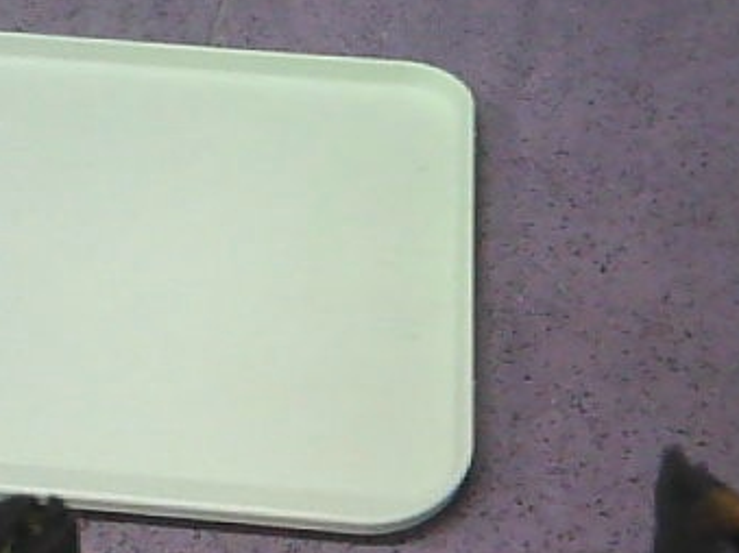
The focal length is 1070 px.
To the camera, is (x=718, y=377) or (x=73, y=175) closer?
(x=718, y=377)

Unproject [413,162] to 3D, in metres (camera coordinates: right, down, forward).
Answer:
(0.019, -0.050, 0.468)

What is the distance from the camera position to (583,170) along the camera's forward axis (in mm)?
472

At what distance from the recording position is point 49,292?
1.311 feet

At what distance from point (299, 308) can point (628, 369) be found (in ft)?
0.396

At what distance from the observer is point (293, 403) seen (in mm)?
365

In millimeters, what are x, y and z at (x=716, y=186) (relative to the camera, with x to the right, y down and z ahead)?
(148, -39, 466)

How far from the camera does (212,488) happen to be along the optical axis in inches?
13.29

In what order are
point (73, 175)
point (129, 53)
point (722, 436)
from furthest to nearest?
point (129, 53) → point (73, 175) → point (722, 436)

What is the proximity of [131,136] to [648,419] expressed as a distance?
25.2 centimetres

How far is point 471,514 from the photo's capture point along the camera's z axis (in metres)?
0.337

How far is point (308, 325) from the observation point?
1.287 feet

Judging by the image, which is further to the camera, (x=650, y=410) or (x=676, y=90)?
(x=676, y=90)

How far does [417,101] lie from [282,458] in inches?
8.54

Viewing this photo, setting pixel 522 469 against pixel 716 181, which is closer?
pixel 522 469

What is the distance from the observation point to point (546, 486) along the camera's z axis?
1.136 feet

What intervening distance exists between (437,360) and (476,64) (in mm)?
205

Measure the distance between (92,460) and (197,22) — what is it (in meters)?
0.284

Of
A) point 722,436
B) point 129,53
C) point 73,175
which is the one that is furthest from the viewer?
point 129,53

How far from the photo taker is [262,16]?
1.845ft

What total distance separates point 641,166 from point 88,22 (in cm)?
28.7

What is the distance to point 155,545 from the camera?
1.063ft

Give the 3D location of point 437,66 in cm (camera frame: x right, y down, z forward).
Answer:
(3.3, -10.4, 53.2)
